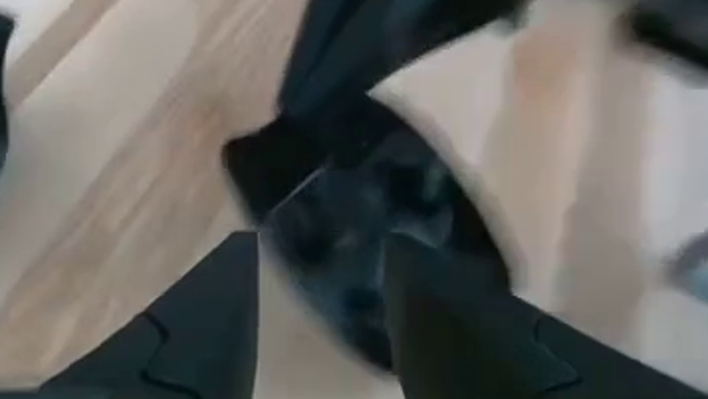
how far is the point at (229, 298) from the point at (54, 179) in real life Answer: 17.9 cm.
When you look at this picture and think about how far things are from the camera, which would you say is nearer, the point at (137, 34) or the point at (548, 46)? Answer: The point at (137, 34).
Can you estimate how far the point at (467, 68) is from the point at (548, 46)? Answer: 5.7 cm.
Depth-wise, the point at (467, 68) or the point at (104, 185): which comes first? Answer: The point at (104, 185).
